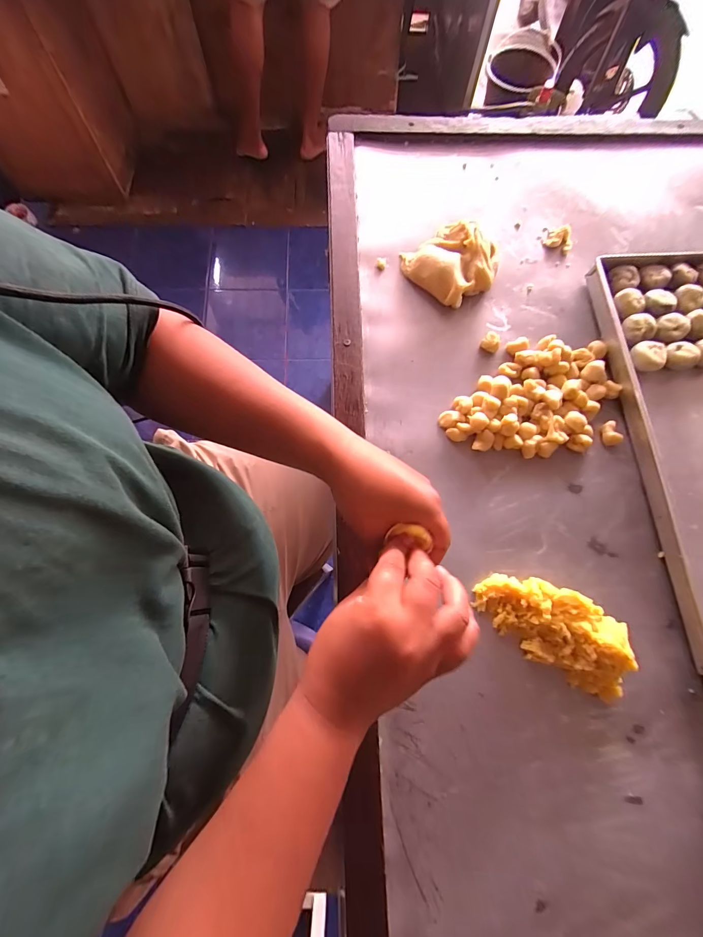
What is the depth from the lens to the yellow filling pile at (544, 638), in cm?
35.7
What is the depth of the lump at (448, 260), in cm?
47.6
